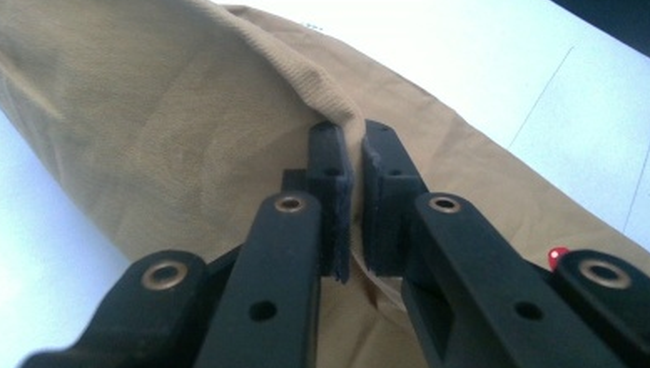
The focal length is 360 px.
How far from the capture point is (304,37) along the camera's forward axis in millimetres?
253

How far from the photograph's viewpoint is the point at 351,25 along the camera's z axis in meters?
0.288

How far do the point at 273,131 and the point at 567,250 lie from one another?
0.657 ft

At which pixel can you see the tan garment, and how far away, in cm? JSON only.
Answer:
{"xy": [161, 117], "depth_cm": 15.6}

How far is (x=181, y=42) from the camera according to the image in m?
0.149

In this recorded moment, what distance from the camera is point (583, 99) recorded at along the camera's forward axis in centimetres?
30.9

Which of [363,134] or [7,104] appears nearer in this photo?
[363,134]

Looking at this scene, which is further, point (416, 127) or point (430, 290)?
point (416, 127)

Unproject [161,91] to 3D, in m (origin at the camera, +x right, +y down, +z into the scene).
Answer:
(-0.071, -0.040, 0.156)

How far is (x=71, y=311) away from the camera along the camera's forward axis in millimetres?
154

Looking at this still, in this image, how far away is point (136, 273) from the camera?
0.064 meters

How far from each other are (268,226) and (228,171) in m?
0.081

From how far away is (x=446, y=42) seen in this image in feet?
1.002

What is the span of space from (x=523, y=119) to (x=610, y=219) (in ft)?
0.299

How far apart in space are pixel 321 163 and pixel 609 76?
369 mm

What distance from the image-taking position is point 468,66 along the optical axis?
0.975 ft

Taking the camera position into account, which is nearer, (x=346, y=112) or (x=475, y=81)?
(x=346, y=112)

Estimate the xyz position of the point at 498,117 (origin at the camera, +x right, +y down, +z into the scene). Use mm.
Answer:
(131, -50, 274)
